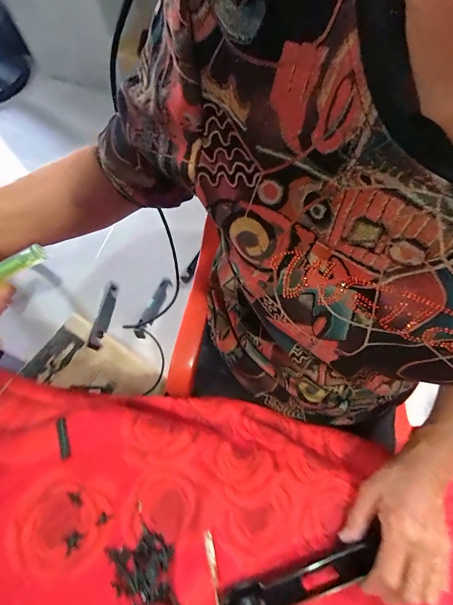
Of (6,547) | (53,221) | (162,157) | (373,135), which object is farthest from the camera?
(6,547)

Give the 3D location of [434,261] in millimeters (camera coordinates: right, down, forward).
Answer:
(118, -23, 166)

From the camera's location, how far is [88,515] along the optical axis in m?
0.317

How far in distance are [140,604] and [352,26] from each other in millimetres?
469

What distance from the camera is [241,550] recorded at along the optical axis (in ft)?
0.982

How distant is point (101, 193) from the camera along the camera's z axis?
0.316 metres

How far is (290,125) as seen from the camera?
168 millimetres

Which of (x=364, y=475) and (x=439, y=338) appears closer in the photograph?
(x=439, y=338)

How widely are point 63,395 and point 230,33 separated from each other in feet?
1.280

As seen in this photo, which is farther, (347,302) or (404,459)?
(404,459)

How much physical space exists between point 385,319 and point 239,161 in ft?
0.491

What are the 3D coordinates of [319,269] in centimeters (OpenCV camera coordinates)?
(6.8, -2.4, 21.3)

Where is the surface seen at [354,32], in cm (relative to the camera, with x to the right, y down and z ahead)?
(5.6, -11.8, 12.8)

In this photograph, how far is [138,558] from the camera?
11.85 inches

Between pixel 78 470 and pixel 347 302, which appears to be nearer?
pixel 347 302

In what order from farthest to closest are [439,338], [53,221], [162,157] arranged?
[53,221] → [162,157] → [439,338]

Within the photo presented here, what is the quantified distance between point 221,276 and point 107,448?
9.67 inches

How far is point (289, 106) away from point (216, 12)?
5.8 cm

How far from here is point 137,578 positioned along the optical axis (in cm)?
29.5

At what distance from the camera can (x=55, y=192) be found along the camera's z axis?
279mm

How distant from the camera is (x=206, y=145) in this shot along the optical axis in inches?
7.98

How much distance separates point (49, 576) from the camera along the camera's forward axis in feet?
0.977
